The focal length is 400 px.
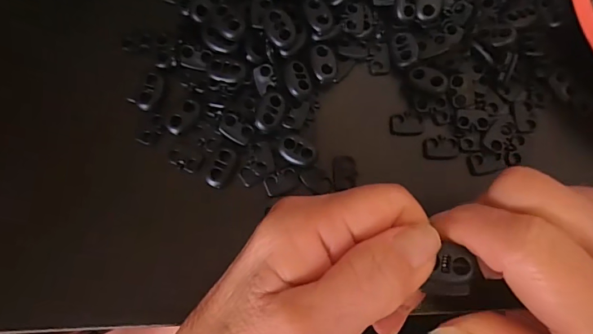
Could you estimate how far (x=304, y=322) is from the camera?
0.120m

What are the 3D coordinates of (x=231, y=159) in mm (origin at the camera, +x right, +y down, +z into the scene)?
(-34, -4, 209)

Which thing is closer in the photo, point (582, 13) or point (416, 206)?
point (416, 206)

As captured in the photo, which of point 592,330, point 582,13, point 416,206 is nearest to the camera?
point 592,330

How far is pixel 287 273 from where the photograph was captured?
5.12 inches

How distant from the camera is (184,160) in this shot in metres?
0.212

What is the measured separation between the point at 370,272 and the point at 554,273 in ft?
0.177

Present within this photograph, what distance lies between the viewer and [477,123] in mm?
215

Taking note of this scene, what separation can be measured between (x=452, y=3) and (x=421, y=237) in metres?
0.147

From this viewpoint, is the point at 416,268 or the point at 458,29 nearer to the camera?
the point at 416,268

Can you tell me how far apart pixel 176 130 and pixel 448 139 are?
0.145 m

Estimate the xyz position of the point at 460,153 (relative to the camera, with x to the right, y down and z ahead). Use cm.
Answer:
(8.8, -0.7, 21.6)

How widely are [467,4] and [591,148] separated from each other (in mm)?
103

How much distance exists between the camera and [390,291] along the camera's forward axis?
0.124 metres

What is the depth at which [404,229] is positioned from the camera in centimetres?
13.9

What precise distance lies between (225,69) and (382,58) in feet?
0.281

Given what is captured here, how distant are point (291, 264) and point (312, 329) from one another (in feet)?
0.069

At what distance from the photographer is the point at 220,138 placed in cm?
21.4

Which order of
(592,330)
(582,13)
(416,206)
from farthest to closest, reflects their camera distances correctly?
(582,13)
(416,206)
(592,330)

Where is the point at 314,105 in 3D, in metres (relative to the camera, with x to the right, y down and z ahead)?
(0.010, -0.033, 0.218)

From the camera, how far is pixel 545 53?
0.719ft

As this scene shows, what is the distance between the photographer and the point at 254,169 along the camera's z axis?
0.689 feet

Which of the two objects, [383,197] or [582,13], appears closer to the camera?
[383,197]
